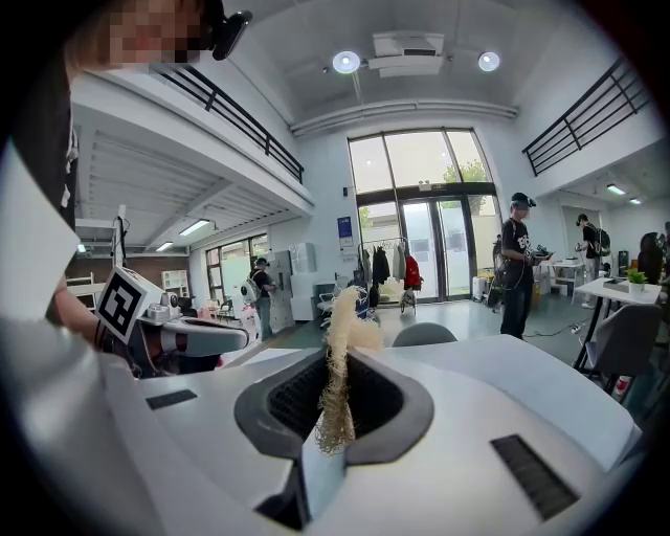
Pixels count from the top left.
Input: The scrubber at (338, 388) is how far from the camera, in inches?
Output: 3.5
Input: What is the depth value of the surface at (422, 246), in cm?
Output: 337.0
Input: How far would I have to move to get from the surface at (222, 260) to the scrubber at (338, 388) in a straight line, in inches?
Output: 227.5
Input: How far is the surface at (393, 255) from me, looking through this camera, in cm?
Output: 316.9
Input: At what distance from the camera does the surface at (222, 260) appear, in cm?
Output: 446.2
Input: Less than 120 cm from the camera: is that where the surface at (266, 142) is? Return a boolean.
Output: false
